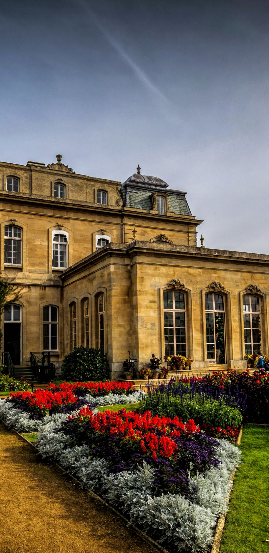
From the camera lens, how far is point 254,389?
9.49 meters

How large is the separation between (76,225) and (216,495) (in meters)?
20.0

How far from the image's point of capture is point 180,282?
1740 cm

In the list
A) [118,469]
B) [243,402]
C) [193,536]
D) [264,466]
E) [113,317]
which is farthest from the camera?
[113,317]

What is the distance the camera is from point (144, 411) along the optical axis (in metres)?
8.80

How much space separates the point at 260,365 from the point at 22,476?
12601mm

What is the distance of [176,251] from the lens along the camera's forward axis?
1737 centimetres

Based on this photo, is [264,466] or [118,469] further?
[264,466]

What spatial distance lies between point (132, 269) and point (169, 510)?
1282 cm

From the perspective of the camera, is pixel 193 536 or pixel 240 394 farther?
pixel 240 394

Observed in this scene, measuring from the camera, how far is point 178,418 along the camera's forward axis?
7214 millimetres

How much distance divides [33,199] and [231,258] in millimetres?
10735

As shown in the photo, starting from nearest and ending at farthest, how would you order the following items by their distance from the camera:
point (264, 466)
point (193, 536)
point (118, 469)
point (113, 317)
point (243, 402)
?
point (193, 536)
point (118, 469)
point (264, 466)
point (243, 402)
point (113, 317)

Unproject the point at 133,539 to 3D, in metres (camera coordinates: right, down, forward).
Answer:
(-0.01, 2.62, 4.23)

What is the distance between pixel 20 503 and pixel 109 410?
3709mm

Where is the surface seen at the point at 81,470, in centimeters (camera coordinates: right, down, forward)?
(-73, 265, 584)

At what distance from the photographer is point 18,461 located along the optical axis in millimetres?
6739

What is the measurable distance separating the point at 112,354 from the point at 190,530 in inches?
479

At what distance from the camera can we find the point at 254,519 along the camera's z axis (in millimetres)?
4644

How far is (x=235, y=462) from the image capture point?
6368 millimetres

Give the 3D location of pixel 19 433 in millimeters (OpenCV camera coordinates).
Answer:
(-2311, 3155, 8609)

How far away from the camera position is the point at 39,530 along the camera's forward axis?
4.37 m

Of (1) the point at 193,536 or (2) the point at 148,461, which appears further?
(2) the point at 148,461
